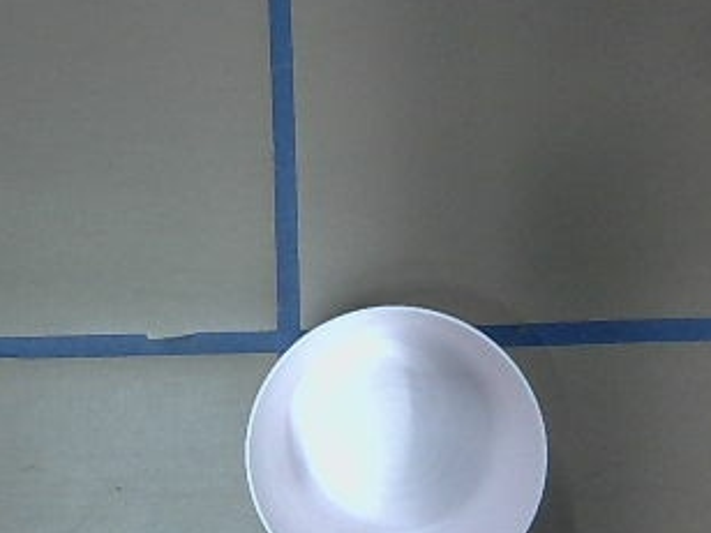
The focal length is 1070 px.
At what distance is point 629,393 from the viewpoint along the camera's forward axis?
461 mm

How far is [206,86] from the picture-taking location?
0.462 metres

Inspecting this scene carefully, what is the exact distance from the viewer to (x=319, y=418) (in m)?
0.462

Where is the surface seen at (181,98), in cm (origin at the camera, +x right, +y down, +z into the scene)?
(-7.6, -7.4, 46.2)

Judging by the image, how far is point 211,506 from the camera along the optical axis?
469mm

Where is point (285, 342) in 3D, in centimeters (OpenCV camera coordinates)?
(-3.1, 3.3, 46.5)

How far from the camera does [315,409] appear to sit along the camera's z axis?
18.18 inches

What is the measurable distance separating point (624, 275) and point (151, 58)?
0.734 ft

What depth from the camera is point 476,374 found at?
0.446 m

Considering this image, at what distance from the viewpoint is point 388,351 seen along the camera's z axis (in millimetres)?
458

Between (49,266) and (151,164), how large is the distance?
2.51 inches

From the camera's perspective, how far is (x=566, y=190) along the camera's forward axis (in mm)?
459

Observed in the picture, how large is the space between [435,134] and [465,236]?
4.5 cm

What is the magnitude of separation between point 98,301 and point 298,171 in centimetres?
10.5

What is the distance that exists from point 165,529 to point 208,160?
164mm

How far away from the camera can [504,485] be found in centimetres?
44.5

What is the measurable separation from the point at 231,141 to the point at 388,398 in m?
0.130

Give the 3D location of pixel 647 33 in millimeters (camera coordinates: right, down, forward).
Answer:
(122, -98, 456)
